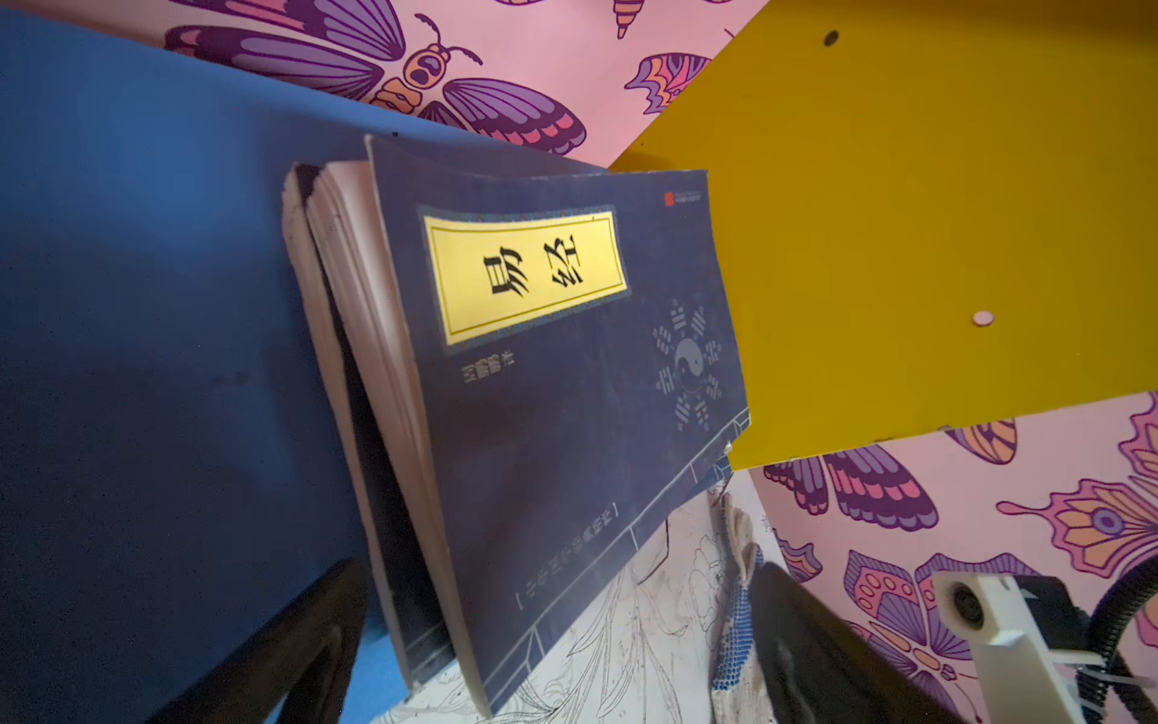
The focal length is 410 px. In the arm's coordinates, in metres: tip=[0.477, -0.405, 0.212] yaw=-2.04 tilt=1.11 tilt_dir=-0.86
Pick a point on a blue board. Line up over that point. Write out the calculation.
Blue board: at (178, 508)
Going straight down, the gripper lands at: (503, 590)
Offset right in the image ≈ -0.074 m
Offset up in the image ≈ 0.016 m
Image right, in the arm's axes = (cos(yaw), sin(yaw)) = (cos(-2.04), sin(-2.04)) = (-0.452, -0.892)
Image up, in the arm's axes = (-sin(yaw), cos(yaw)) = (0.892, -0.452)
Move = offset right · image right + offset up · image up = -0.074 · (-0.452, -0.892) + 0.016 · (0.892, -0.452) = (0.048, 0.059) m
Target = tip + move = (0.477, -0.405) + (0.048, 0.059) = (0.525, -0.346) m
Length of the move = √(0.048² + 0.059²) = 0.076 m
Lined up before moving (within 0.02 m)? 0.076 ≥ 0.02, so no
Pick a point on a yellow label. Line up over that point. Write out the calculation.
Yellow label: at (516, 273)
Going straight down, the gripper lands at: (503, 590)
Offset right in the image ≈ -0.012 m, after correcting for the viewing angle (in raw pixels, the point is right of the landing spot)
Offset up in the image ≈ 0.083 m
Image right, in the arm's axes = (cos(yaw), sin(yaw)) = (cos(-2.04), sin(-2.04)) = (-0.452, -0.892)
Image up, in the arm's axes = (-sin(yaw), cos(yaw)) = (0.892, -0.452)
Move = offset right · image right + offset up · image up = -0.012 · (-0.452, -0.892) + 0.083 · (0.892, -0.452) = (0.079, -0.027) m
Target = tip + move = (0.477, -0.405) + (0.079, -0.027) = (0.556, -0.432) m
Length of the move = √(0.079² + (-0.027)²) = 0.083 m
Lined up before moving (within 0.02 m)? 0.083 ≥ 0.02, so no
